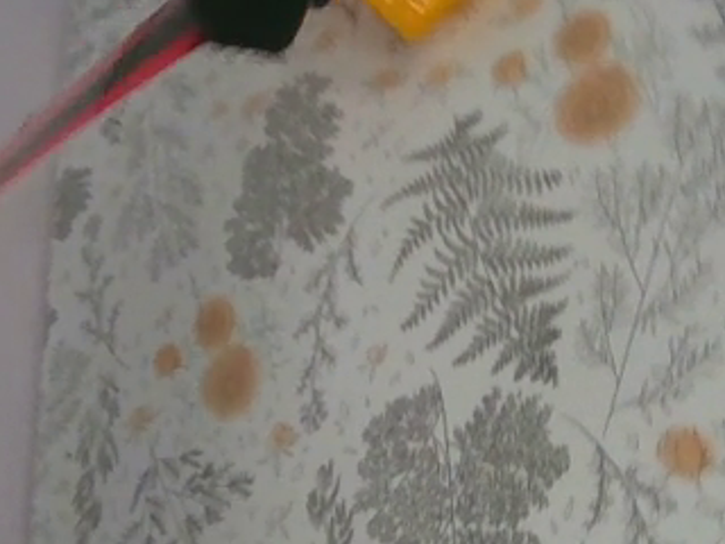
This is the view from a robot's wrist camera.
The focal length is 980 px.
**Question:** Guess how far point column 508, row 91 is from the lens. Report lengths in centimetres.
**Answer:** 50.3 cm

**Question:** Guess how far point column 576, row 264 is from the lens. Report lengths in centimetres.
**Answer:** 44.5 cm

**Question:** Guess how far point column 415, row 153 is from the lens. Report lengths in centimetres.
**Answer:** 52.3 cm

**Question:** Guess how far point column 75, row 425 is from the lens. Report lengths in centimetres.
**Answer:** 59.5 cm

